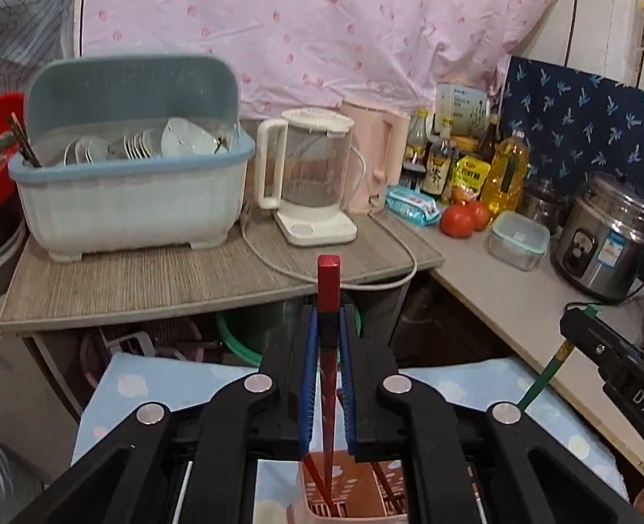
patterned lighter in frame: nope
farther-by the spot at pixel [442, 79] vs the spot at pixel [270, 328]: 19.6 cm
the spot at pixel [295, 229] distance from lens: 64.8 cm
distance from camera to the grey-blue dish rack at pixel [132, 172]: 43.2 cm
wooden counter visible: yep
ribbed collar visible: nope
